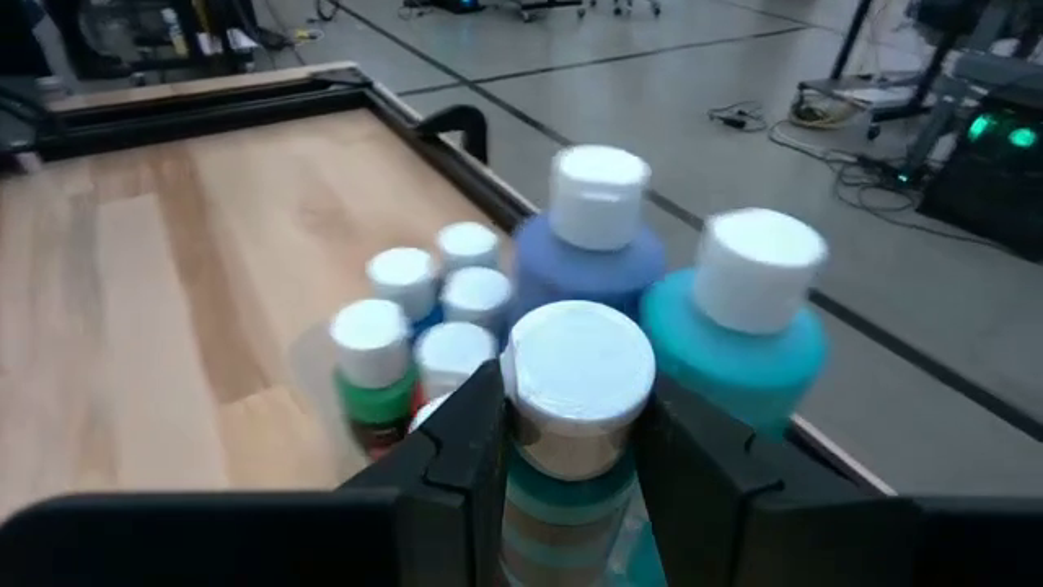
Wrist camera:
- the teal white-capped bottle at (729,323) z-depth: 13 centimeters.
